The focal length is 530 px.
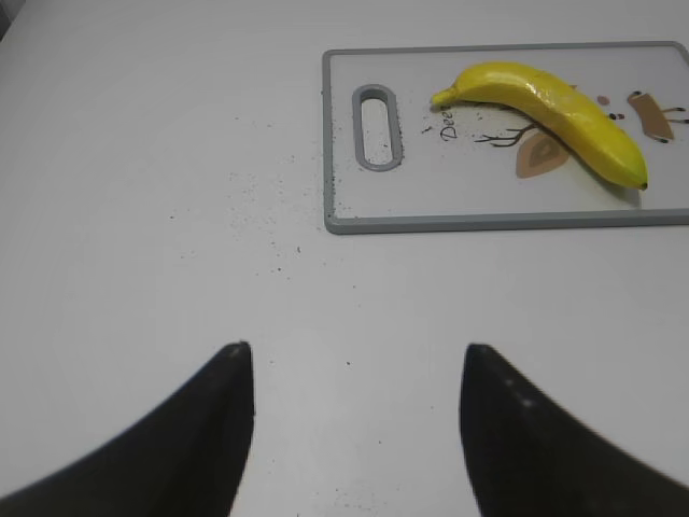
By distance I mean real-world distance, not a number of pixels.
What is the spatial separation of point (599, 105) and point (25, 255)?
489mm

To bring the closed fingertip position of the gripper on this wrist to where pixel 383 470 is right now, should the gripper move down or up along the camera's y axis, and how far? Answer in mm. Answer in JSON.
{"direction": "down", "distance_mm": 97}

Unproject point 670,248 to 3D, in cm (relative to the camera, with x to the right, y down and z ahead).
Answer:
(23.5, 0.4, 38.8)

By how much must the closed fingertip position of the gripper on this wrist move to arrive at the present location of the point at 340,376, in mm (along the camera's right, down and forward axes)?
(-7, 53, 217)

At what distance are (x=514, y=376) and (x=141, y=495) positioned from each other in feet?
0.222

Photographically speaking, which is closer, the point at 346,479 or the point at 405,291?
the point at 346,479

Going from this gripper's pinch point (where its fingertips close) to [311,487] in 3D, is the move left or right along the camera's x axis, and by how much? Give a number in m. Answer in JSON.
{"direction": "left", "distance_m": 0.023}

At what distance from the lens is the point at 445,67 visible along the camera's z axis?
514mm

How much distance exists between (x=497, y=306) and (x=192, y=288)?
216mm

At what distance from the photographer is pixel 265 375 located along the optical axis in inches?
13.36

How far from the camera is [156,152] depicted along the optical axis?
46.3 cm

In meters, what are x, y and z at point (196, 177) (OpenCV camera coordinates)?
(-0.127, -0.055, 0.444)

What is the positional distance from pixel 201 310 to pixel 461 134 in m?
0.261

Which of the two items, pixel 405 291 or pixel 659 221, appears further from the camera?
pixel 659 221

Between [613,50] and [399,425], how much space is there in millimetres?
424

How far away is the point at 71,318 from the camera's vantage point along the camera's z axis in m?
0.368

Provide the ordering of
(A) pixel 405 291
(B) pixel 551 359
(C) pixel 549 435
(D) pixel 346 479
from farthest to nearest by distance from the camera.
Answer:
(A) pixel 405 291, (B) pixel 551 359, (D) pixel 346 479, (C) pixel 549 435

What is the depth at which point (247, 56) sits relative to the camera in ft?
1.779

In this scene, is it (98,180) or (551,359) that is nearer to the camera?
(551,359)

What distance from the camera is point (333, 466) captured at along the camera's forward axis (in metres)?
0.305

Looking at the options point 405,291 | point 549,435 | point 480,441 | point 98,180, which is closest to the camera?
point 549,435

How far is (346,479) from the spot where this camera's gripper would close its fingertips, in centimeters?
20.7

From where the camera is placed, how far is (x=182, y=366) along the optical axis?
0.344 m

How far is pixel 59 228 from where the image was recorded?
41.6 cm

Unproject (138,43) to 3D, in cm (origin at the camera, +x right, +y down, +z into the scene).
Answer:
(-22.1, -21.1, 56.3)

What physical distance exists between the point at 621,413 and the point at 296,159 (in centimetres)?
30.1

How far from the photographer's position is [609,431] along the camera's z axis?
0.312 meters
